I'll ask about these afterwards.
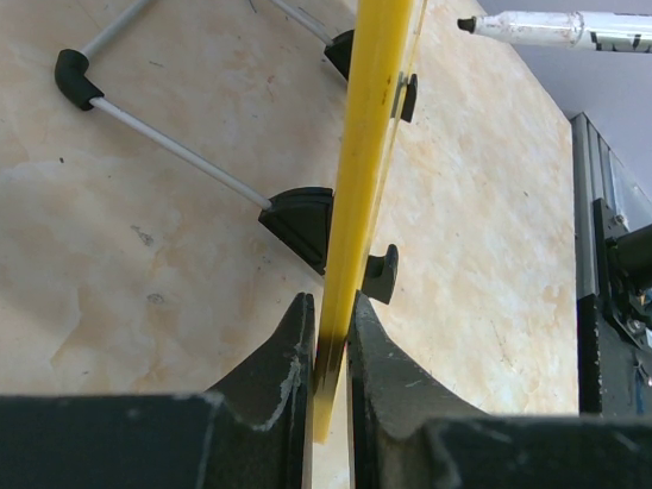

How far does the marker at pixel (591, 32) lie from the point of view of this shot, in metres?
0.137
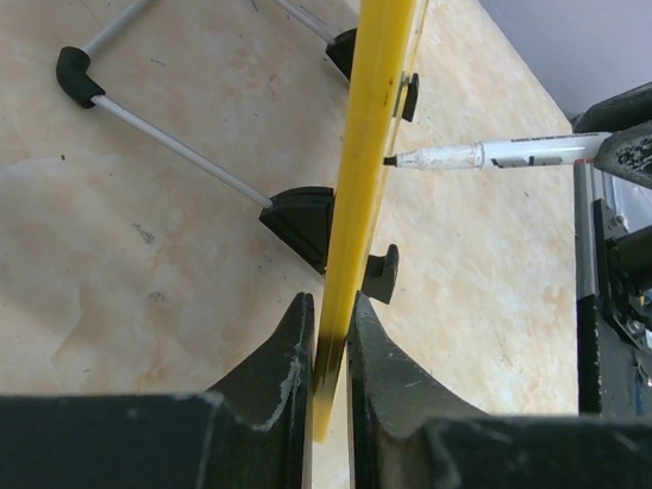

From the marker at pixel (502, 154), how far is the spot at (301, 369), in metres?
0.112
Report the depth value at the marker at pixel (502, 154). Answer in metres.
0.174
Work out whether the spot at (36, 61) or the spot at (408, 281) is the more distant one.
spot at (408, 281)
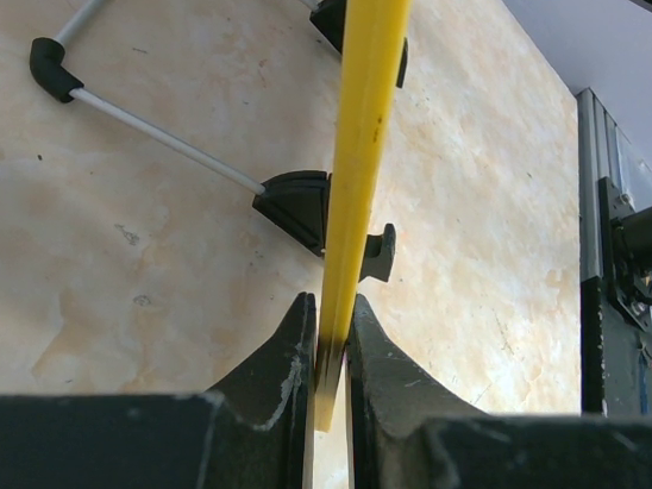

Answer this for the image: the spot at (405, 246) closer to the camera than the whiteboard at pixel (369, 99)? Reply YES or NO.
NO
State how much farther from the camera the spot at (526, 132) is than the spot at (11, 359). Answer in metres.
0.361
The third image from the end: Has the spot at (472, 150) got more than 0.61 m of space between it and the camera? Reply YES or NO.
NO
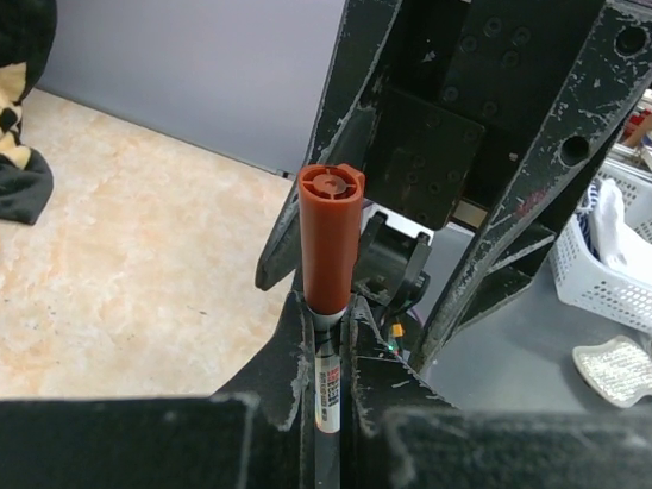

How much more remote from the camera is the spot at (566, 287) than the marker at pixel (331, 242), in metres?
0.654
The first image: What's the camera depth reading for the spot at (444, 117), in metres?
0.436
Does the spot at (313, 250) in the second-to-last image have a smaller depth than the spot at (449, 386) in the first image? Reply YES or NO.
YES
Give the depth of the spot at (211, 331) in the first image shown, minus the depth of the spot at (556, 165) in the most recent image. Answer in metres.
0.052
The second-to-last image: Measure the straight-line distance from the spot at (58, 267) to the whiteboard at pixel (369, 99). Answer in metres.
0.147
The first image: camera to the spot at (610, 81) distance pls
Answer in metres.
0.737
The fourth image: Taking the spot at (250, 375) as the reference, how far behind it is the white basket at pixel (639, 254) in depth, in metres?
0.726
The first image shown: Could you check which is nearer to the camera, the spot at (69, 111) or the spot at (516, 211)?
spot at (69, 111)
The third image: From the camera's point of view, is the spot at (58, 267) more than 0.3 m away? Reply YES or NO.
NO
